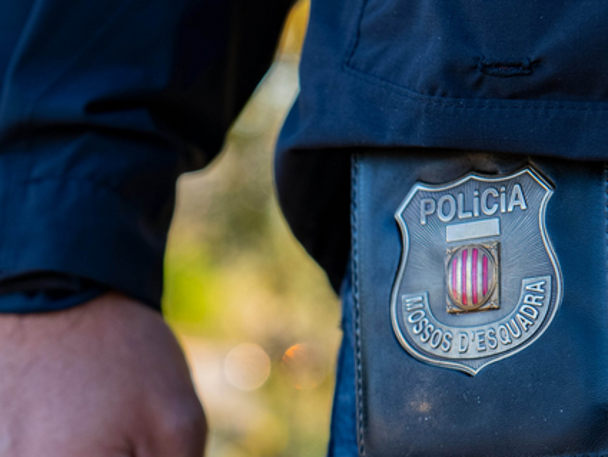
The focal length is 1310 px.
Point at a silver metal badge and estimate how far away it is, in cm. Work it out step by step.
Location: (475, 270)
Edges: (448, 367), (502, 175)
Apparent size = sqrt((502 - 448)^2 + (367 - 175)^2) = 199 px
Physical size: about 6.0 cm
Depth = focal length * physical size / apparent size = 1310 * 6.0 / 199 = 39.5 cm
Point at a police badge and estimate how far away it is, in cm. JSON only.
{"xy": [485, 315], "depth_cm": 39.1}
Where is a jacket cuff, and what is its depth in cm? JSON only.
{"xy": [17, 238], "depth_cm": 50.2}
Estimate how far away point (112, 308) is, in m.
0.515
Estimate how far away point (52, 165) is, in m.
0.512
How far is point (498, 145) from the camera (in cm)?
38.7
